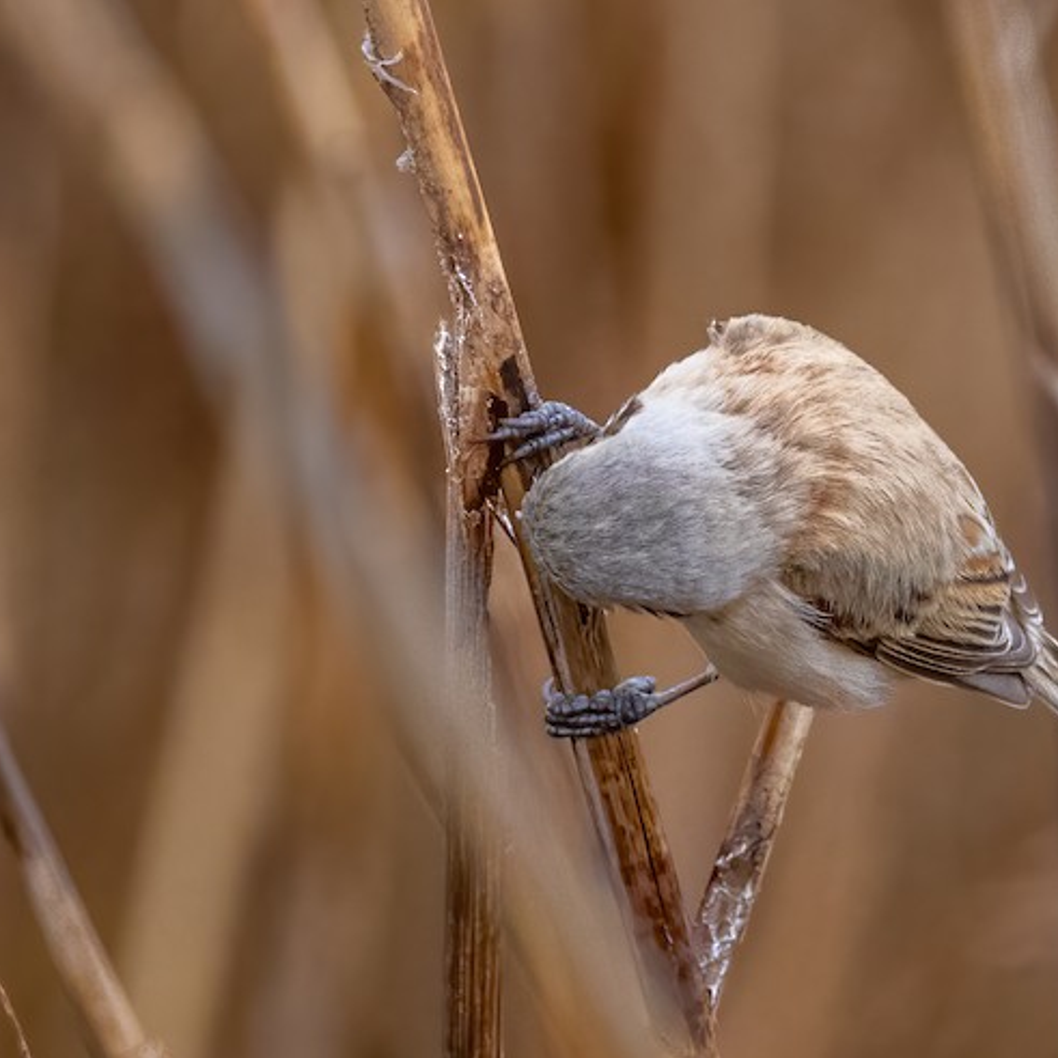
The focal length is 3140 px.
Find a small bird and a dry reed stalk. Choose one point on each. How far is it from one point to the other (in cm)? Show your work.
Small bird: at (789, 539), depth ≈ 42.9 cm
Dry reed stalk: at (748, 841), depth ≈ 39.6 cm
Gap in the image plane ≈ 4.2 cm
Depth gap = 42.9 - 39.6 = 3.3 cm
Straight-line distance = √(gap in the image plane² + depth gap²) = √(4.2² + 3.3²) = 5.3 cm
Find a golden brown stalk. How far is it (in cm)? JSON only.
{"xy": [472, 888], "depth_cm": 37.3}
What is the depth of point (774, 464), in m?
0.43
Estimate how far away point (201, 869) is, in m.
0.60
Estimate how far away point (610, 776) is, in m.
0.37
